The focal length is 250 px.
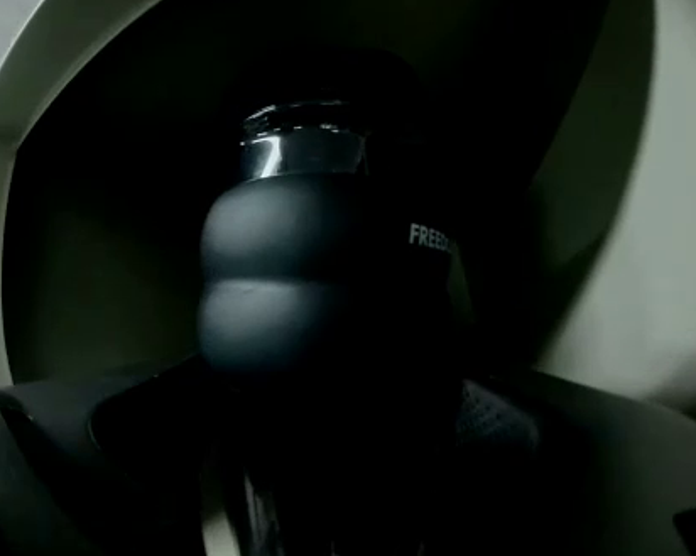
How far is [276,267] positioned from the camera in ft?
0.241

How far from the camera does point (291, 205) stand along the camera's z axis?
0.069 metres

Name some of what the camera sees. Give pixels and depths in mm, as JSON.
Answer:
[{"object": "black bottle", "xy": [321, 299], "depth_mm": 73}]

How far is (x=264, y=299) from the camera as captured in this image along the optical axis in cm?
7.5

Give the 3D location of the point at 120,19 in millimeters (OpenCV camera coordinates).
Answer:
(-64, -70, 32)

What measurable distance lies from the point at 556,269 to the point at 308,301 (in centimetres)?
17.5

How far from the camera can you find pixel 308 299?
0.073m

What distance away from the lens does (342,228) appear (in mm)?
69

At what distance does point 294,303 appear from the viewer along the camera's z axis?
0.239 ft

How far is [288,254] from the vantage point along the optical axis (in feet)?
0.234

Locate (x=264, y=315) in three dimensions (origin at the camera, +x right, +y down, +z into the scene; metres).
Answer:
(-0.025, 0.012, 0.075)

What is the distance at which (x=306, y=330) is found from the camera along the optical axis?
0.239 ft
